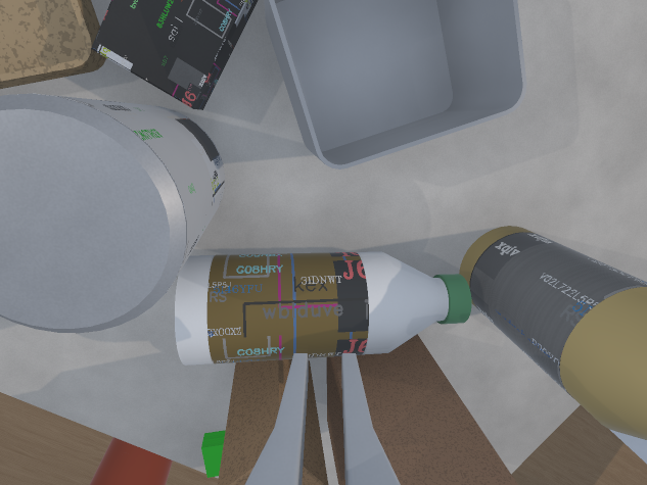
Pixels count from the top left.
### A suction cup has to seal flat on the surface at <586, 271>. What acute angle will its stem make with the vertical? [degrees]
90

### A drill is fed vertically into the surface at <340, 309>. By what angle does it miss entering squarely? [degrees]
21

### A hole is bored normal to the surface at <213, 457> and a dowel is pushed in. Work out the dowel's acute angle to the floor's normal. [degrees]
0

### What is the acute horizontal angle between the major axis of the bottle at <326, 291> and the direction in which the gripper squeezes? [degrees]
2

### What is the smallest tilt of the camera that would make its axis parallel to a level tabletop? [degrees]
70

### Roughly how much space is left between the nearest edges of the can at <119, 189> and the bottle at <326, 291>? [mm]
7

